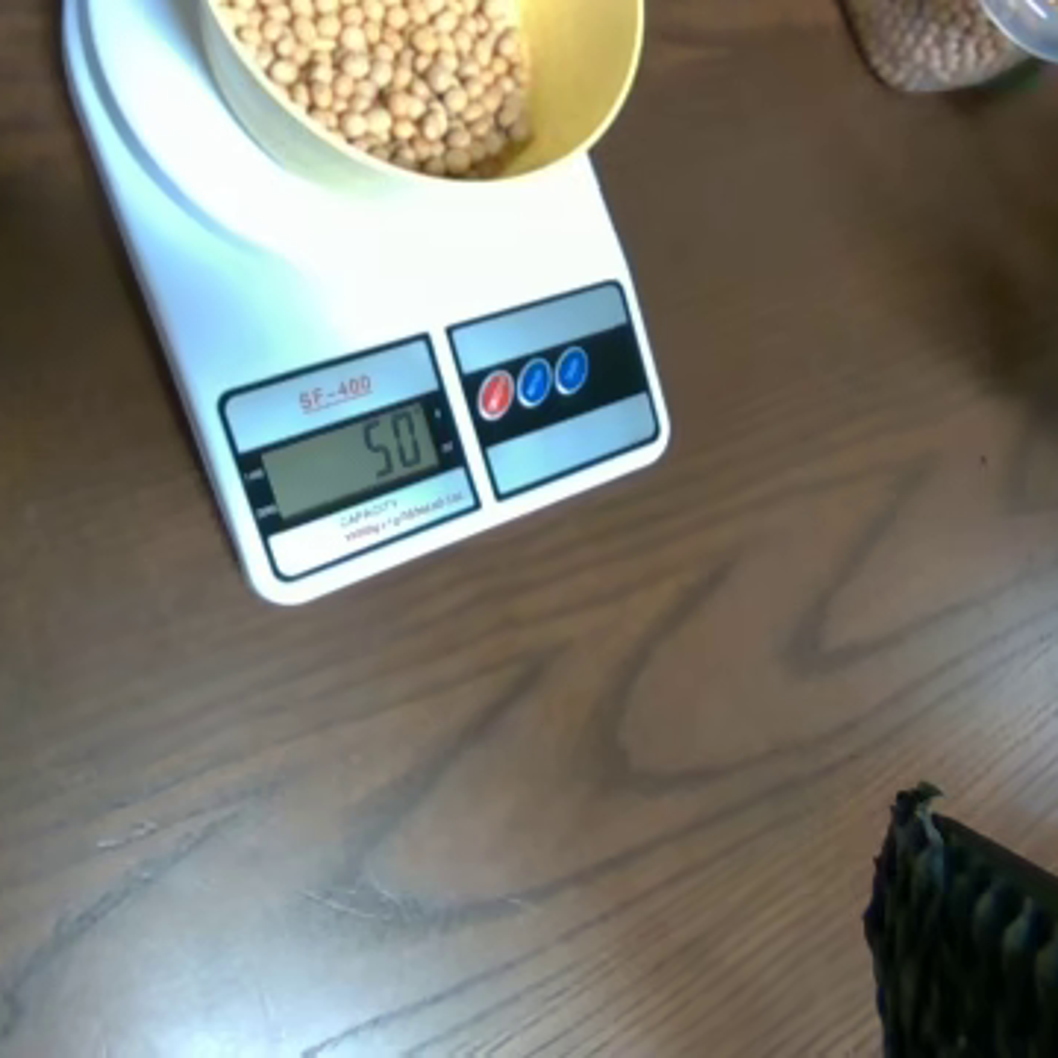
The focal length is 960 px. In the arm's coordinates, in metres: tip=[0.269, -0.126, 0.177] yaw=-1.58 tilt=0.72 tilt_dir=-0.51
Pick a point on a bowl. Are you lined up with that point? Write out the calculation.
Bowl: pixel (589, 119)
Spot straight below the gripper: (168, 748)
Offset right in the image ~ 0.086 m
Offset up in the image ~ 0.164 m
Image right, in the arm's axes = (cos(yaw), sin(yaw)) = (cos(-1.58), sin(-1.58)) = (-0.009, -1.000)
Image up, in the arm's axes = (-sin(yaw), cos(yaw)) = (1.000, -0.009)
Move = offset right * image right + offset up * image up = 0.086 * (-0.009, -1.000) + 0.164 * (1.000, -0.009) = (0.163, -0.087) m
New position = tip + move = (0.269, -0.126) + (0.163, -0.087) = (0.432, -0.213) m
Distance to move = sqrt(0.163**2 + (-0.087)**2) = 0.185 m
Lined up (within 0.02 m)? 0.185 >= 0.02, so no
